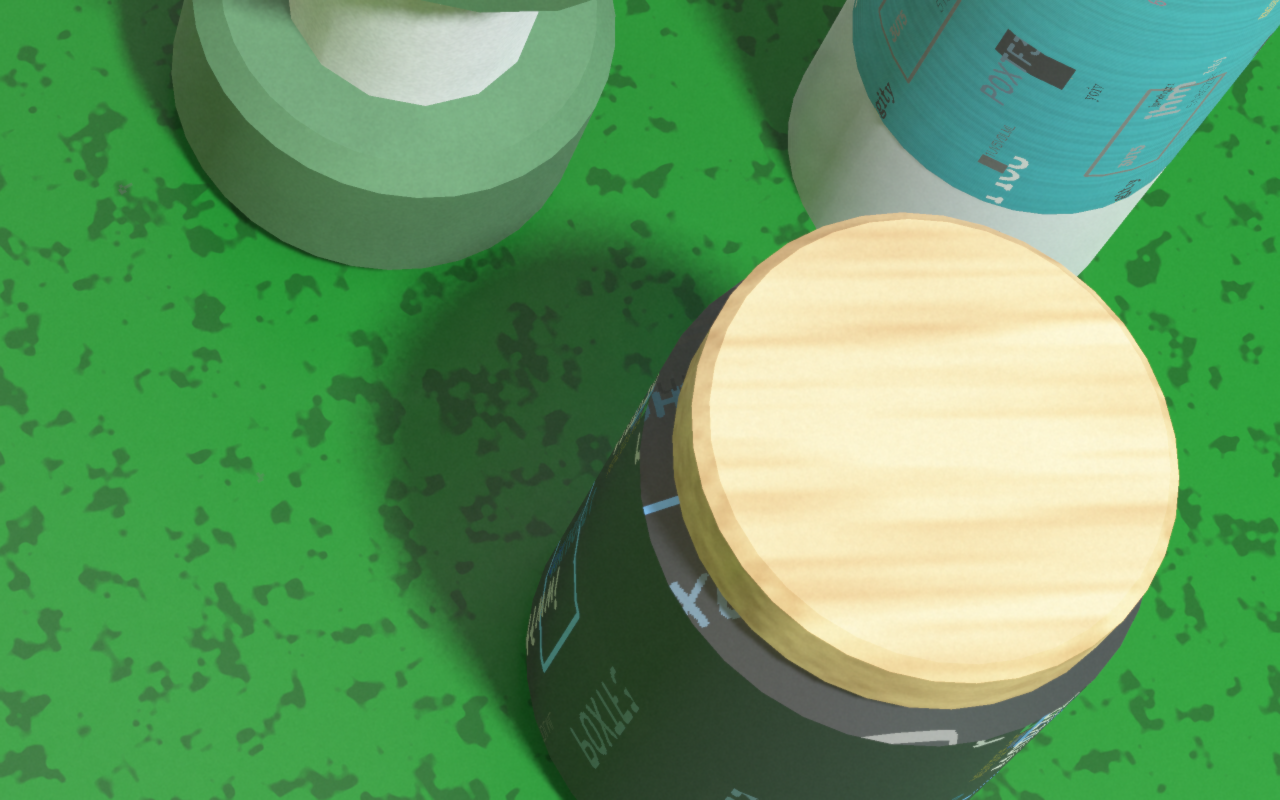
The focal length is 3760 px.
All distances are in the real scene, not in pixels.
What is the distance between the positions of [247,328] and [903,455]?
0.468 ft

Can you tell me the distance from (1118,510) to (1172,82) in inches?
3.30

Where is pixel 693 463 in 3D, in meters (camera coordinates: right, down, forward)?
(0.007, 0.009, 0.512)

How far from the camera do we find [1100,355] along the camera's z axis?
1.737 feet

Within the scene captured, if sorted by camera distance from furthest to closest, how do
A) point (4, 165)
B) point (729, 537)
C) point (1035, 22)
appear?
point (4, 165) > point (1035, 22) > point (729, 537)

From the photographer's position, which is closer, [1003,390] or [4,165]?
[1003,390]

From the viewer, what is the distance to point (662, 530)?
0.523 meters

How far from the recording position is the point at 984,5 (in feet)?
1.873

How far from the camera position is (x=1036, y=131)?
0.588 m

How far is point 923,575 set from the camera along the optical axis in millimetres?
509

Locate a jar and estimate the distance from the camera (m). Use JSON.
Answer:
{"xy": [858, 529], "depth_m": 0.510}

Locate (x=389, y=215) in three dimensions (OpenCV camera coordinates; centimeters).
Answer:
(-4.0, -3.0, 60.3)

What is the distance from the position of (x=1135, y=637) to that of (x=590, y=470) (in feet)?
0.315

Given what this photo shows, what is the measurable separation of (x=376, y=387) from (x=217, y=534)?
0.038m

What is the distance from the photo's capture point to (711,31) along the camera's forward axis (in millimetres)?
658

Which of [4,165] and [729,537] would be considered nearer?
[729,537]

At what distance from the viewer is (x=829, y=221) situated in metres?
0.643

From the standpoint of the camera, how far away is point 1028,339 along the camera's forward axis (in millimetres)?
528
